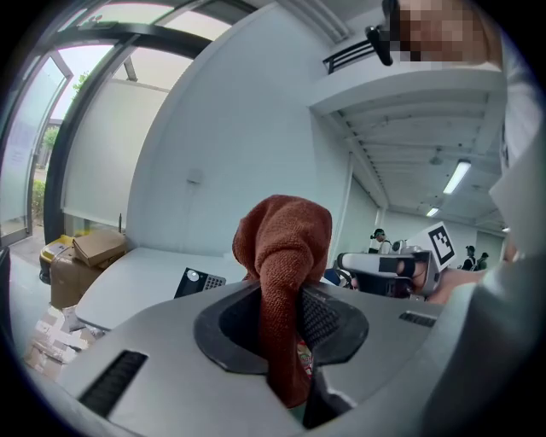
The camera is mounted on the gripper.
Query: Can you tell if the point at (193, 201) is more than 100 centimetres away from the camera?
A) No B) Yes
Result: A)
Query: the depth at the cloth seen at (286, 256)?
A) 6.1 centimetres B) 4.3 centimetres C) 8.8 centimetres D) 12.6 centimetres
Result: C)
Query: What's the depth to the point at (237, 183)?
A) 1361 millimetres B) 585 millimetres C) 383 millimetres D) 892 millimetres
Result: D)
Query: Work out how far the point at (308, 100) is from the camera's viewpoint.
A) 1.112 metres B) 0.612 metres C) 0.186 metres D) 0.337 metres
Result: A)
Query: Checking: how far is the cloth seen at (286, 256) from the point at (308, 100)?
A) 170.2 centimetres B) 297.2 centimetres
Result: A)
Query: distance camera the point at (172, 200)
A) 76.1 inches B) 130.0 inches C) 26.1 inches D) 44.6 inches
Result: C)
